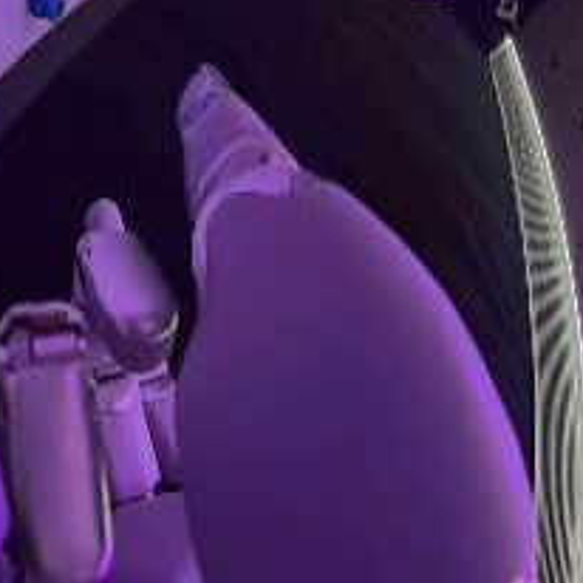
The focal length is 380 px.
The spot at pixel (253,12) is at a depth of 974 millimeters.
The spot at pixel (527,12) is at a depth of 1911 millimeters.
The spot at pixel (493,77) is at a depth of 1988 millimeters.
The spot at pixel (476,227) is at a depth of 1324 millimeters.
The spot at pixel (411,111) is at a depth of 1286 millimeters.
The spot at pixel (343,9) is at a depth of 1250 millimeters.
